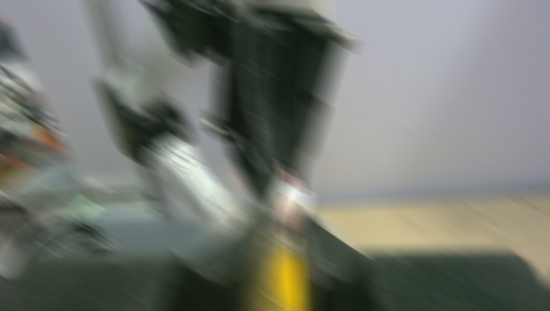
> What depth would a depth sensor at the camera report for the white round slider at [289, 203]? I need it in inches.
4.5
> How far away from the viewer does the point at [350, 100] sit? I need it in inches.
25.6
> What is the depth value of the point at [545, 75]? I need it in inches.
24.2
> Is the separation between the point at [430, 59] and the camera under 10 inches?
No.
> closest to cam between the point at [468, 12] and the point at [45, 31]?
point at [468, 12]
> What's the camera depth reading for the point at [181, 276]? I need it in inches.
1.5
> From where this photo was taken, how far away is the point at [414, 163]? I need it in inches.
28.1
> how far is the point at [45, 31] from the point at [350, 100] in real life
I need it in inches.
27.2
